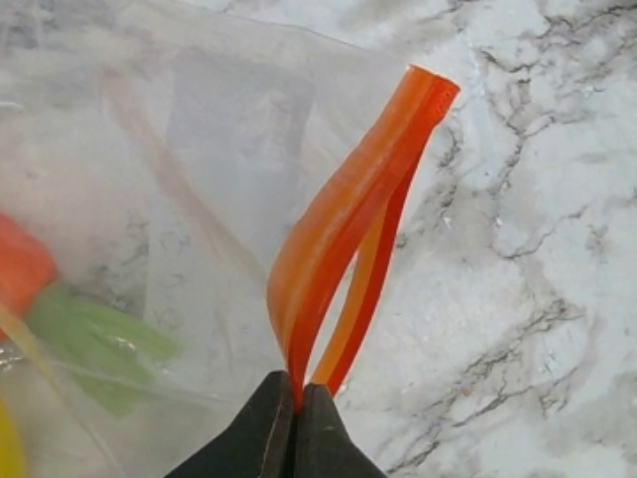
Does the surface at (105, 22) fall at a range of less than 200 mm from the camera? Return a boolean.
false
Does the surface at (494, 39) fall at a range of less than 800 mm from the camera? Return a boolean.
true
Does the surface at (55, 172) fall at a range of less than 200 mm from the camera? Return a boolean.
false
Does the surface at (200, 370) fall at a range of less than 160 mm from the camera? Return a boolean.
false
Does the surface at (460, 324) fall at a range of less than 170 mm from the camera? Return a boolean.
false
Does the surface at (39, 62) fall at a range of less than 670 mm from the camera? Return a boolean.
true
